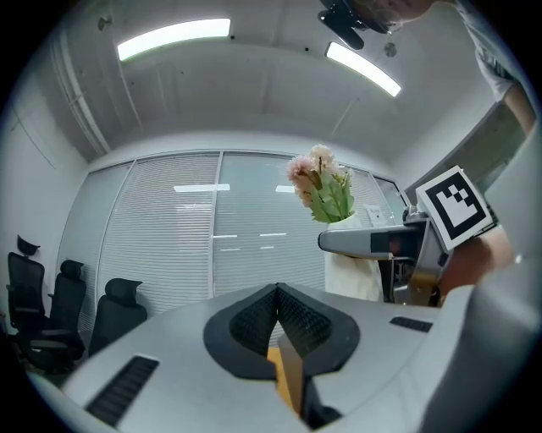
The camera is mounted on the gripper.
Point (268,178) lies at roughly 47.2in from the camera.
Comparing how far the flowers at (323,188) and point (365,145) are from the camera, the nearer is the flowers at (323,188).
In camera coordinates, point (188,221) has a depth of 34.0in.
